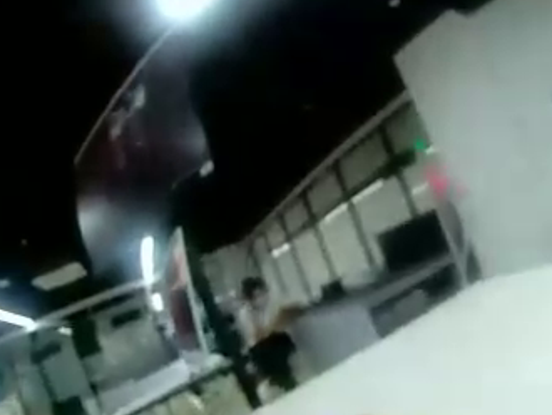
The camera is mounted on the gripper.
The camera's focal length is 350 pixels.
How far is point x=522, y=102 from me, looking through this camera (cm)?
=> ~234.1 centimetres.
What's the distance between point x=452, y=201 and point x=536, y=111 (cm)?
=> ~116.0 centimetres.
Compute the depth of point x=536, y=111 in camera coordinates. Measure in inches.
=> ~89.1 inches.
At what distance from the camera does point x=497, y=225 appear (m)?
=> ~2.633 metres.
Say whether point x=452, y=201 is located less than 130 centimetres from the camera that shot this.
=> No.
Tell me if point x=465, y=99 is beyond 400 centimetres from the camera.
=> No.
